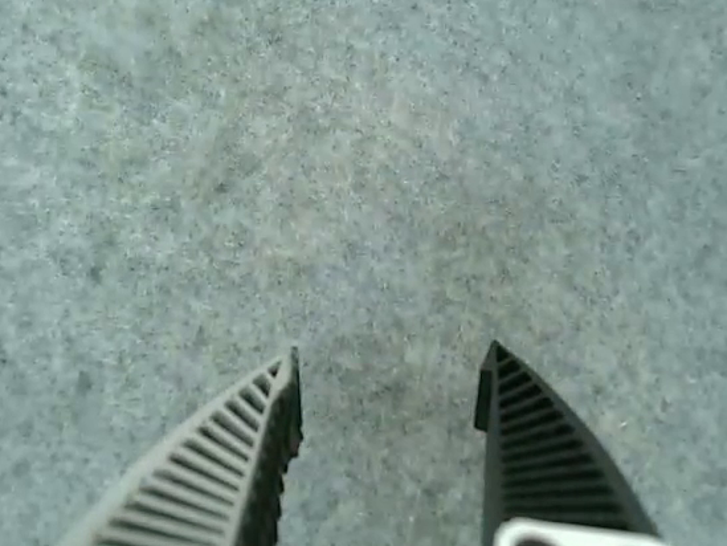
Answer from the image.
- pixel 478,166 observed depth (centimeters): 21.4
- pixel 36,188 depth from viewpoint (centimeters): 17.8
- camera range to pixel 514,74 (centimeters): 23.2
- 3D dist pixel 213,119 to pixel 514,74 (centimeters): 11.6
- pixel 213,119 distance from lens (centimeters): 19.4
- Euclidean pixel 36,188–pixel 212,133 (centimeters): 5.4
